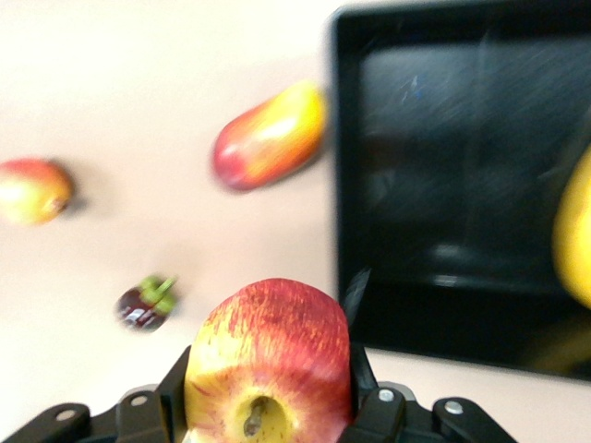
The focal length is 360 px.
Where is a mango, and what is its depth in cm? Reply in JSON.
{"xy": [269, 137], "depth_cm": 28.6}
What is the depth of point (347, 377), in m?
0.14
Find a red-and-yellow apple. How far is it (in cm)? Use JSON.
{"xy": [269, 361], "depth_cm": 12.8}
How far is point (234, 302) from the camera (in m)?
0.15
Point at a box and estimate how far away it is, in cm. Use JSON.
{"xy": [416, 185], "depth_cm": 32.1}
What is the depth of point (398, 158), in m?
0.32
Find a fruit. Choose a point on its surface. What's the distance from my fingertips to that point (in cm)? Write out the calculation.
Where the fingertips would meet: pixel (275, 360), depth ≈ 16.4 cm
Fruit: pixel (32, 189), depth ≈ 38.9 cm
Forward = object depth - fingertip depth = 38.9 - 16.4 = 22.5 cm
Right of the fingertips ≈ -28.1 cm
Down from the fingertips ≈ -10.2 cm
Distance = sqrt(forward^2 + right^2 + down^2) = sqrt(22.5^2 + (-28.1)^2 + (-10.2)^2) = 37.4 cm
